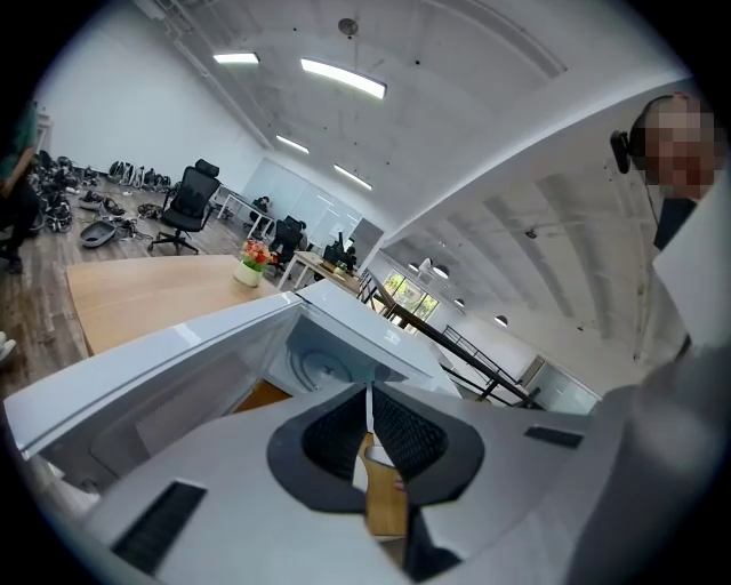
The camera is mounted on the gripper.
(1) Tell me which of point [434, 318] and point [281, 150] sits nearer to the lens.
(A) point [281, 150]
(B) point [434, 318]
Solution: (A)
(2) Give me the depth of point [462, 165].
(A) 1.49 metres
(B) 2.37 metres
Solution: (B)
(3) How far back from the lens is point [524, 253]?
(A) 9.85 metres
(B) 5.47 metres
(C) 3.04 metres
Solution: (C)
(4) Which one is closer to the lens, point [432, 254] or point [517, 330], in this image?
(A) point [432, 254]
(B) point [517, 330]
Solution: (B)
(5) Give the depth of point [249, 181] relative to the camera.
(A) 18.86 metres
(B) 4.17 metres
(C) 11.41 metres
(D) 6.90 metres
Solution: (B)
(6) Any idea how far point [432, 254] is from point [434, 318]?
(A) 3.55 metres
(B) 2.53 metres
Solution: (B)
